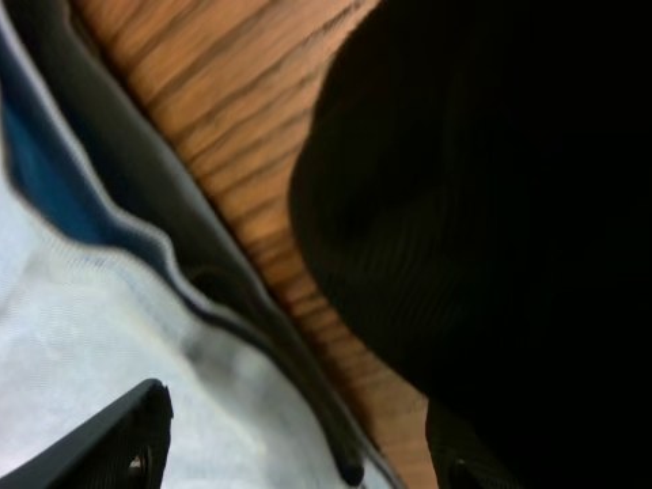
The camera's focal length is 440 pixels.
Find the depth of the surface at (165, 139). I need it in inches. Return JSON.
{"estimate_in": 3.9}

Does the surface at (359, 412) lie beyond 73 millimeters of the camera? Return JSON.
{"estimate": true}

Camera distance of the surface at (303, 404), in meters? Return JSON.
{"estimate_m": 0.117}

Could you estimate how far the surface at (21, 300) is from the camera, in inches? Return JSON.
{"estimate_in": 5.4}

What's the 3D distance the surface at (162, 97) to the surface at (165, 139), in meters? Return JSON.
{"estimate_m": 0.009}

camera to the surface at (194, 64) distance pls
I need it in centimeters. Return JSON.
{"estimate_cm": 9.0}

